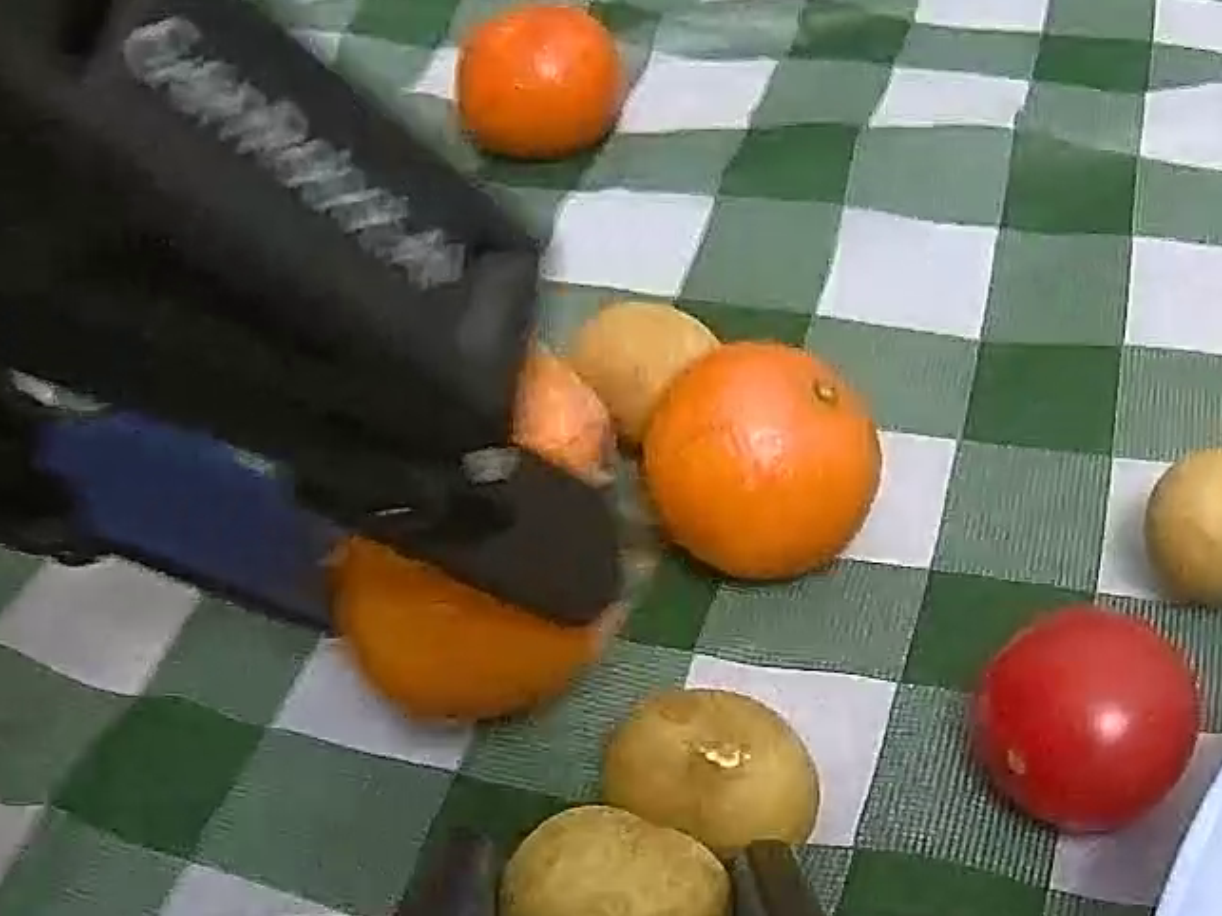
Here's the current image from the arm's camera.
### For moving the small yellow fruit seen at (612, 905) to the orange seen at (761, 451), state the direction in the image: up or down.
up

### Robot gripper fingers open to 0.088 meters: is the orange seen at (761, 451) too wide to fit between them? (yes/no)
No

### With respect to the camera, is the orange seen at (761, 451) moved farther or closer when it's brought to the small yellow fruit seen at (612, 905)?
closer

